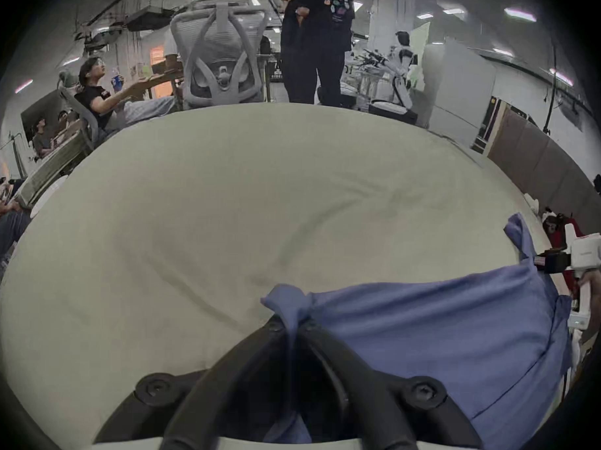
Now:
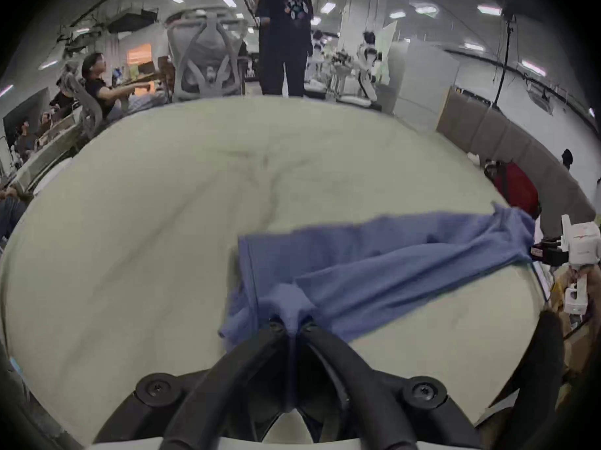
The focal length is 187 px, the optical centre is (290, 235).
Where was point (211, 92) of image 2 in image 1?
[225, 97]
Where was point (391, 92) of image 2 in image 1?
[426, 99]
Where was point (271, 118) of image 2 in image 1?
[291, 156]
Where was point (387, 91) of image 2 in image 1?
[422, 98]
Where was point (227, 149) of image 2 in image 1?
[188, 279]
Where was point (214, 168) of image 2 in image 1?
[160, 357]
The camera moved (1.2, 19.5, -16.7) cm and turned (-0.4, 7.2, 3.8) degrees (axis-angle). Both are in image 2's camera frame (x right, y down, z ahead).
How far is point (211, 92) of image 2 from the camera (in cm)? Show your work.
Same point in image 1: (225, 97)
Lens distortion: too large to triangulate
Depth by eye ≈ 88.4 cm
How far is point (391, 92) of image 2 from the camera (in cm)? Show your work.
Same point in image 1: (426, 99)
Lens distortion: too large to triangulate
Depth by eye ≈ 225.9 cm
